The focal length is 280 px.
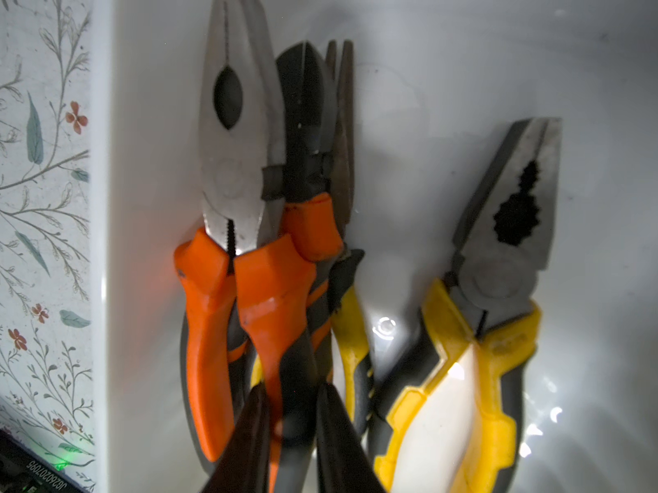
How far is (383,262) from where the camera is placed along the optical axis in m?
0.115

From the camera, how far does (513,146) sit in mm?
86

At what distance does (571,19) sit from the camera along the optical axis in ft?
0.278

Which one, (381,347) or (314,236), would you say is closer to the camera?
(314,236)

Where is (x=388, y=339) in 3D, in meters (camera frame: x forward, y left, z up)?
(0.124, -0.025, -0.037)

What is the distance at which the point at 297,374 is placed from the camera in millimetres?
76

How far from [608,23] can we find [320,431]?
0.414 feet

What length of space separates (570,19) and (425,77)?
38 mm

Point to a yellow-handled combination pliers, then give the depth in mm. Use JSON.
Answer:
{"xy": [490, 298], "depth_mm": 95}

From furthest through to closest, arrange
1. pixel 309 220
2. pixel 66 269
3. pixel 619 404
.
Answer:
1. pixel 66 269
2. pixel 619 404
3. pixel 309 220

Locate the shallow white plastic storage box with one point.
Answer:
(135,213)

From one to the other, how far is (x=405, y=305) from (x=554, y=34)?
3.59 inches

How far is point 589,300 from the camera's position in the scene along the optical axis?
105 mm

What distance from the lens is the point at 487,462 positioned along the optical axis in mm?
110

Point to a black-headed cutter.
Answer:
[304, 107]

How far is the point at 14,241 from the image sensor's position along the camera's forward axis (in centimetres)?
15.9

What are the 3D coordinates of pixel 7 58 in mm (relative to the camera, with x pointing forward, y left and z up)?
(123, 167, 91)

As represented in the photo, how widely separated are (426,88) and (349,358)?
3.72 inches

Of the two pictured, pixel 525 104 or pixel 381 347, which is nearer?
pixel 525 104

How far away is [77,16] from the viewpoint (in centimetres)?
11.0
